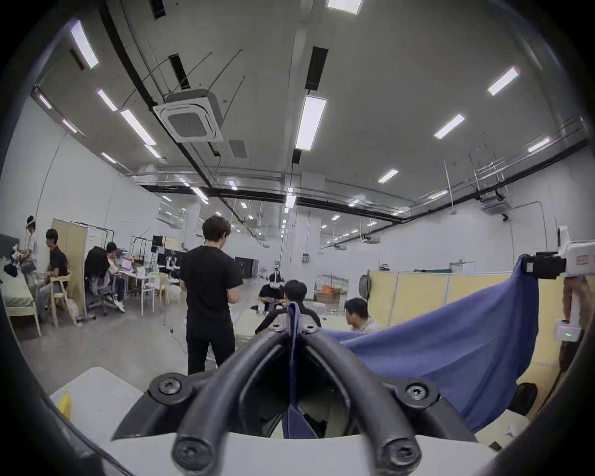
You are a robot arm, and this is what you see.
Comparing how far the point at x=334, y=85 and the point at x=402, y=138 are from the camera, the farther is the point at x=402, y=138.
The depth of the point at x=374, y=191 exceeds that of the point at x=229, y=341 by 656 cm.
The point at x=165, y=300 appears at a camera distance of 339 cm.
The point at x=200, y=189 sits deeper in the scene than the point at x=289, y=112, by 163 cm.
Measured point to point, the point at x=165, y=300 and the point at x=289, y=112 are 567 cm apart.
Between the point at x=229, y=341 and the point at x=200, y=189, the distance is 571 cm.
